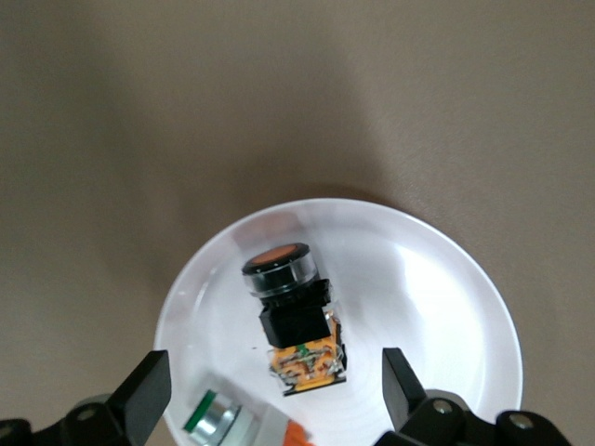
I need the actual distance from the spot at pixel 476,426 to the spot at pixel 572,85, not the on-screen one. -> about 159 mm
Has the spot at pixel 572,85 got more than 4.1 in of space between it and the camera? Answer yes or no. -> yes
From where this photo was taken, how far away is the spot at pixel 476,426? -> about 101 mm
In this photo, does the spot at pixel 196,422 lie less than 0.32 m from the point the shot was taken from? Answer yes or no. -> yes
